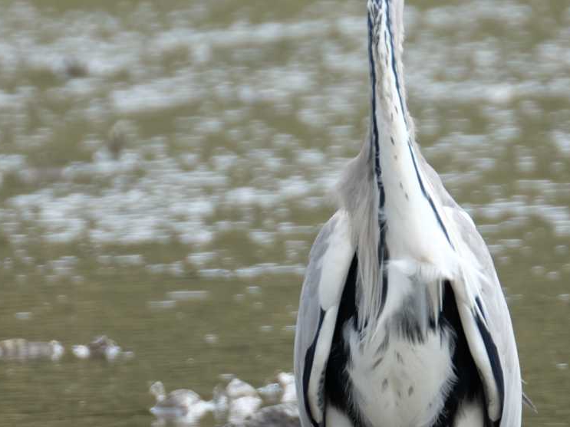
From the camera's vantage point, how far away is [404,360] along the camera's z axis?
505 inches

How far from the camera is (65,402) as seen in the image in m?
18.6

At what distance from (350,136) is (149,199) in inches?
88.5

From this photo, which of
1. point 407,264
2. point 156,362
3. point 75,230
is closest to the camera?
point 407,264

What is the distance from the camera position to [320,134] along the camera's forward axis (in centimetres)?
2699

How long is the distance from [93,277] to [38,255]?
36.5 inches

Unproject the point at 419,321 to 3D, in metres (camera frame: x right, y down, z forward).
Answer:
(0.34, 0.28, 12.78)

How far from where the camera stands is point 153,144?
27083 millimetres

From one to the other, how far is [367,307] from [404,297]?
142 millimetres

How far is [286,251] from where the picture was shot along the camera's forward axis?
22.5 meters

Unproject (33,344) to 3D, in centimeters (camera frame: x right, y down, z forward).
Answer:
(-100, 52, 1978)

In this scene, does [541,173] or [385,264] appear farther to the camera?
[541,173]

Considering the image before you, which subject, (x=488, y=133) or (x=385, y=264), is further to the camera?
(x=488, y=133)

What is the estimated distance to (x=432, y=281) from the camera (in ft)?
41.6

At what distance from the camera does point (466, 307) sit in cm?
1272

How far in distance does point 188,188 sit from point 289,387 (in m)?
7.02

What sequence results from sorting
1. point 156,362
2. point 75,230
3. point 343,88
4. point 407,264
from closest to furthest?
point 407,264 < point 156,362 < point 75,230 < point 343,88

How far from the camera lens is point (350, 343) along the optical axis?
42.4ft

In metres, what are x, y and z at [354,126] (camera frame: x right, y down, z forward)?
(0.38, -0.47, 27.21)

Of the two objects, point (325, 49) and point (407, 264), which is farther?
point (325, 49)

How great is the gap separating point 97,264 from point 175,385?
12.8 ft

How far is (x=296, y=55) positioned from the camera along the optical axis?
3118cm

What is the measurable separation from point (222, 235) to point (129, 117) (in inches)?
206
